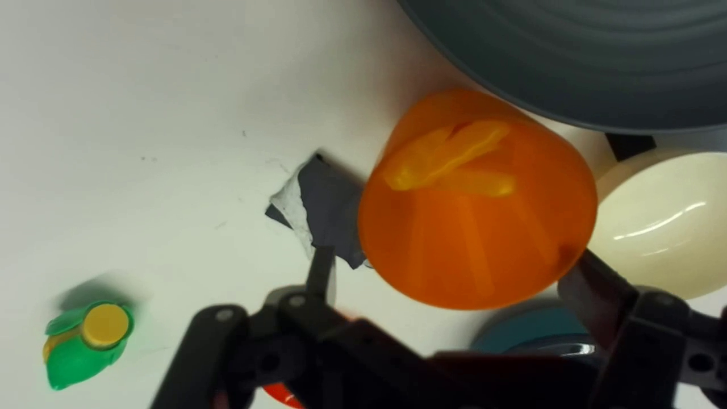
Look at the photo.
sensor-to-pixel (447, 244) distance - 15.2 cm.
depth of pixel (341, 97) - 19.7 cm.
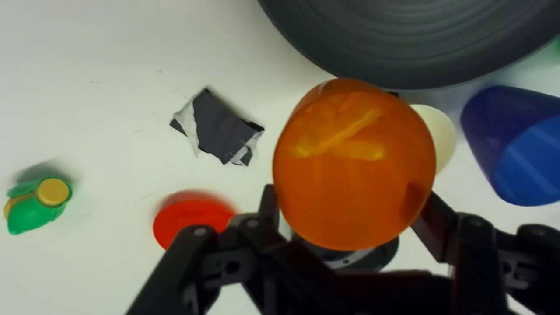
sensor-to-pixel (299, 142) distance - 14.4 cm.
depth of pixel (32, 89) - 26.8 cm.
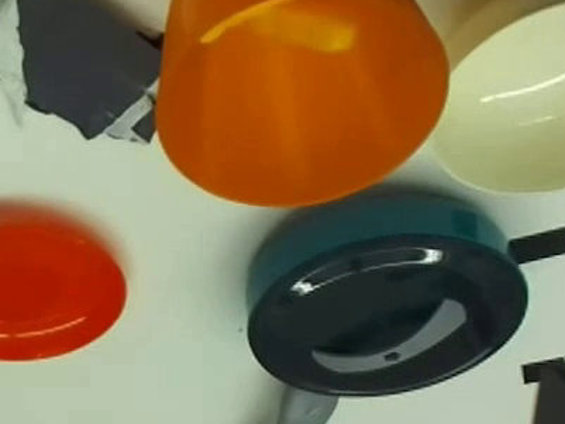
sensor-to-pixel (324, 386) distance - 48.1 cm.
depth of pixel (350, 35) - 29.0 cm.
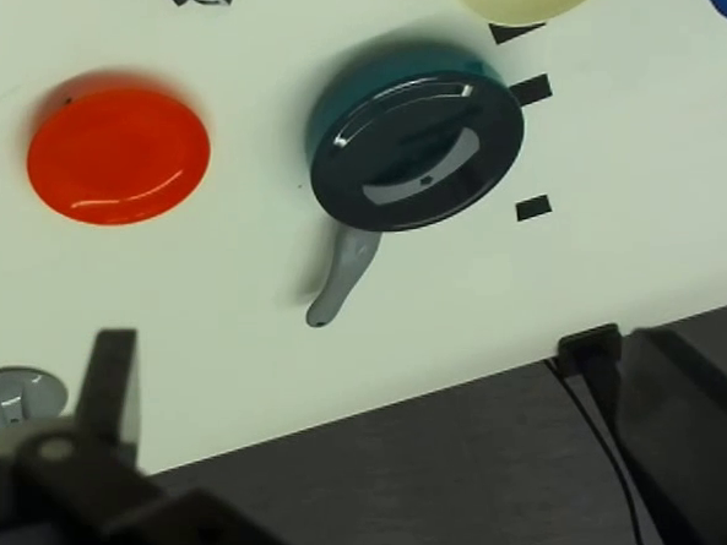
sensor-to-pixel (350, 235) distance - 53.7 cm.
depth of pixel (537, 225) - 61.0 cm.
